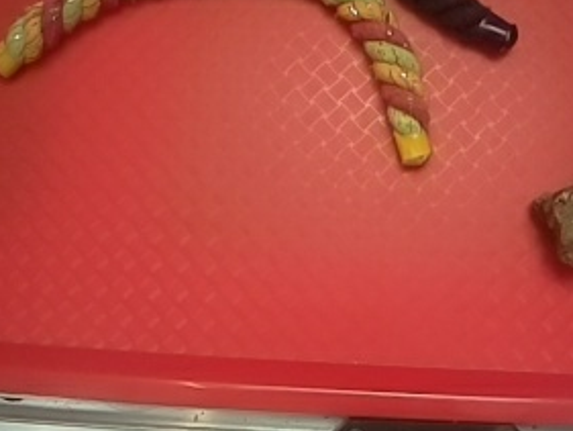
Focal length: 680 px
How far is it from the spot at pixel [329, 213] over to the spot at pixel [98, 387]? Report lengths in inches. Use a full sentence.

The actual distance between the spot at pixel [329, 213] and the spot at pixel [98, 387] is close to 4.6 inches.

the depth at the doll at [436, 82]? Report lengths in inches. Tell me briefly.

This photo doesn't show any doll.

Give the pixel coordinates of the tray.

[331, 346]

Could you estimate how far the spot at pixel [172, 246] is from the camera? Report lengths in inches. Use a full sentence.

From the look of it, the spot at pixel [172, 246] is 11.3 inches from the camera.

